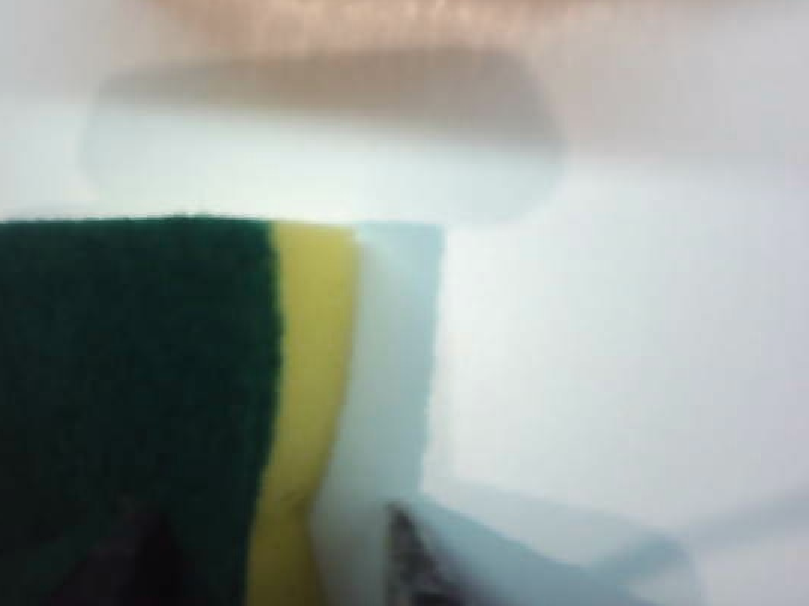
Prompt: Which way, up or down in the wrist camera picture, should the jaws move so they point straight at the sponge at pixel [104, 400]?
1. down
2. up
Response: 2

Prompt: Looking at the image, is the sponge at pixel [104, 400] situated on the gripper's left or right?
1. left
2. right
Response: 1

